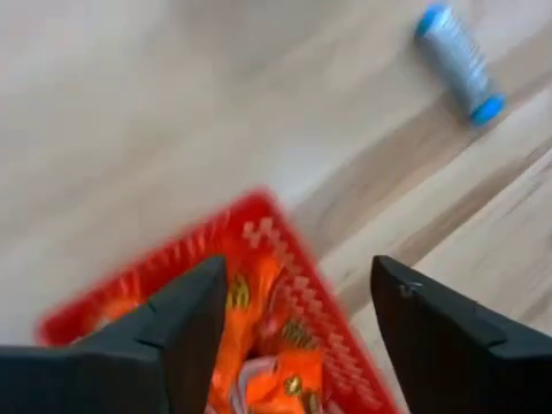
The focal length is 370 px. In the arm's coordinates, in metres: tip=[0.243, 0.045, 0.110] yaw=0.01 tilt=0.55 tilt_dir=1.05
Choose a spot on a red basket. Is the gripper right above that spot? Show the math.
Red basket: at (252, 220)
Going straight down, the gripper lands at: (243, 266)
Error right in the picture ≈ 0.003 m
Error up in the picture ≈ 0.022 m
Picture right, in the arm's axes = (cos(yaw), sin(yaw)) = (cos(0.01), sin(0.01)) = (1.000, 0.010)
Picture up, in the arm's axes = (-sin(yaw), cos(yaw)) = (-0.010, 1.000)
Move = error right × picture right + error up × picture up = 0.003 × (1.000, 0.010) + 0.022 × (-0.010, 1.000) = (0.003, 0.022) m
Goal = tip + move = (0.243, 0.045) + (0.003, 0.022) = (0.246, 0.067) m
Length of the move = √(0.003² + 0.022²) = 0.022 m
Lined up (within 0.02 m)? 0.022 ≥ 0.02, so no
